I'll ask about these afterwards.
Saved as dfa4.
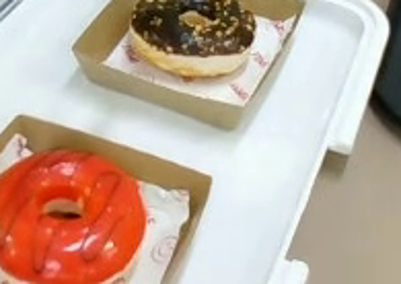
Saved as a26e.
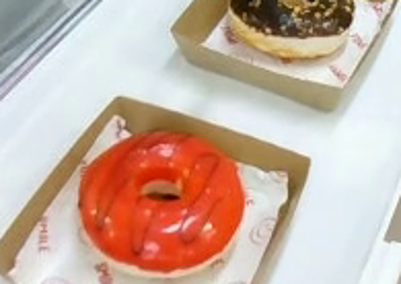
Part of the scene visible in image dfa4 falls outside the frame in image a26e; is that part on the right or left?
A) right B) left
A)
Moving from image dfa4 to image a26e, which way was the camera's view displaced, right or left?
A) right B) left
B)
